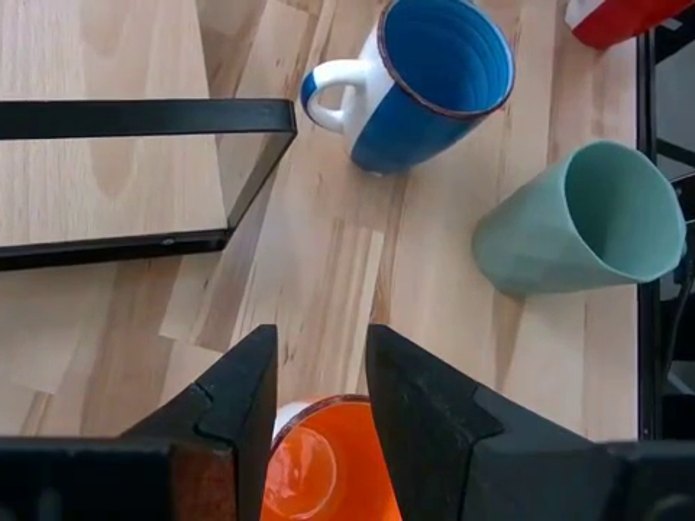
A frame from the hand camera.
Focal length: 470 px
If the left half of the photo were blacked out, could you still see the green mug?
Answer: yes
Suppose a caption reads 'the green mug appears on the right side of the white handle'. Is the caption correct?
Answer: yes
